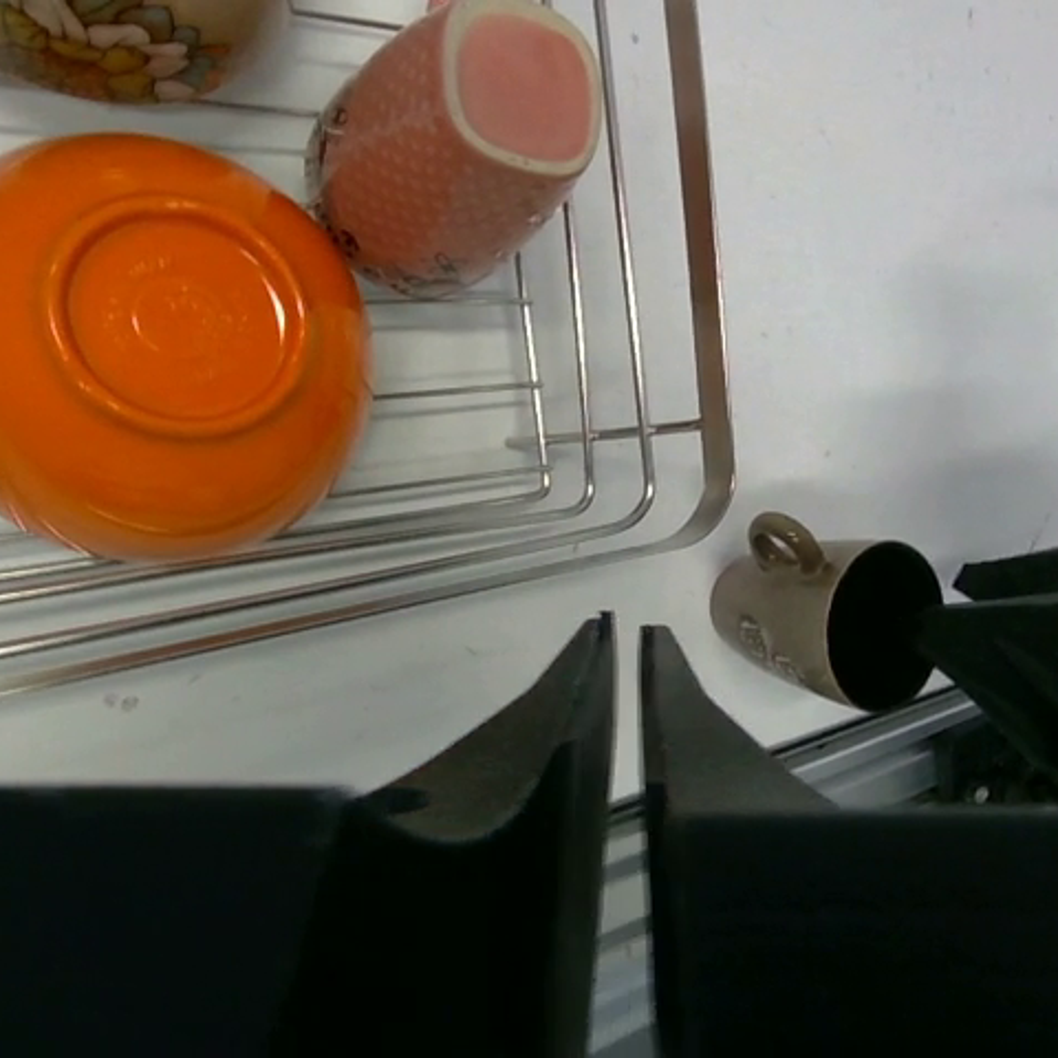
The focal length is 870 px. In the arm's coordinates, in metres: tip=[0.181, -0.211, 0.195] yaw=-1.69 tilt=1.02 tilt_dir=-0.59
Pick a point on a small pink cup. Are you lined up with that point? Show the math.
Small pink cup: at (459, 137)
Spot straight below the gripper: (334, 576)
Offset right in the image ≈ -0.002 m
Offset up in the image ≈ 0.111 m
Image right, in the arm's axes = (cos(yaw), sin(yaw)) = (cos(-1.69), sin(-1.69)) = (-0.119, -0.993)
Image up, in the arm's axes = (-sin(yaw), cos(yaw)) = (0.993, -0.119)
Move = offset right * image right + offset up * image up = -0.002 * (-0.119, -0.993) + 0.111 * (0.993, -0.119) = (0.110, -0.011) m
Goal = tip + move = (0.181, -0.211) + (0.110, -0.011) = (0.291, -0.222) m
Distance to move = sqrt(0.110^2 + (-0.011)^2) = 0.111 m
Lined up (within 0.02 m)? 0.111 >= 0.02, so no
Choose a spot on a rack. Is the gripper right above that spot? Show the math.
Rack: at (547, 439)
Spot straight below the gripper: (334, 576)
Offset right in the image ≈ 0.078 m
Offset up in the image ≈ 0.052 m
Image right, in the arm's axes = (cos(yaw), sin(yaw)) = (cos(-1.69), sin(-1.69)) = (-0.119, -0.993)
Image up, in the arm's axes = (-sin(yaw), cos(yaw)) = (0.993, -0.119)
Move = offset right * image right + offset up * image up = 0.078 * (-0.119, -0.993) + 0.052 * (0.993, -0.119) = (0.042, -0.084) m
Goal = tip + move = (0.181, -0.211) + (0.042, -0.084) = (0.223, -0.295) m
Distance to move = sqrt(0.042^2 + (-0.084)^2) = 0.094 m
Lined up (within 0.02 m)? 0.094 >= 0.02, so no
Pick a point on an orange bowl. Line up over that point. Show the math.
Orange bowl: at (166, 331)
Spot straight below the gripper: (334, 576)
Offset right in the image ≈ -0.060 m
Offset up in the image ≈ 0.063 m
Image right, in the arm's axes = (cos(yaw), sin(yaw)) = (cos(-1.69), sin(-1.69)) = (-0.119, -0.993)
Image up, in the arm's axes = (-sin(yaw), cos(yaw)) = (0.993, -0.119)
Move = offset right * image right + offset up * image up = -0.060 * (-0.119, -0.993) + 0.063 * (0.993, -0.119) = (0.070, 0.052) m
Goal = tip + move = (0.181, -0.211) + (0.070, 0.052) = (0.251, -0.159) m
Distance to move = sqrt(0.070^2 + 0.052^2) = 0.087 m
Lined up before moving (within 0.02 m)? 0.087 >= 0.02, so no
